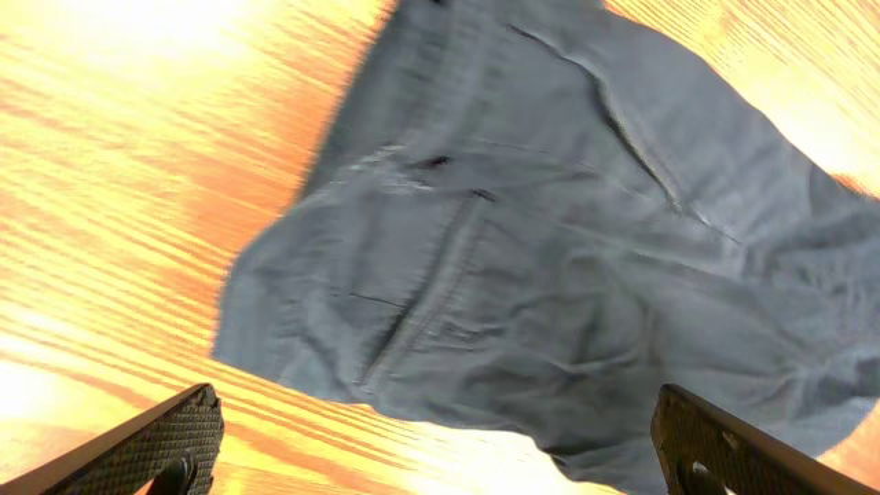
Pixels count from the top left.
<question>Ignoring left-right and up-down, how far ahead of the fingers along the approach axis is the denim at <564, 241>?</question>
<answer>159 millimeters</answer>
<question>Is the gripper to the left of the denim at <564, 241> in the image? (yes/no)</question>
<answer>Yes</answer>
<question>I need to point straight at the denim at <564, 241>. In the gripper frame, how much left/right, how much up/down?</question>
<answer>Right 70 millimeters, down 36 millimeters</answer>
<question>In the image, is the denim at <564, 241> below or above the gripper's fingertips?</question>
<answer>Above</answer>
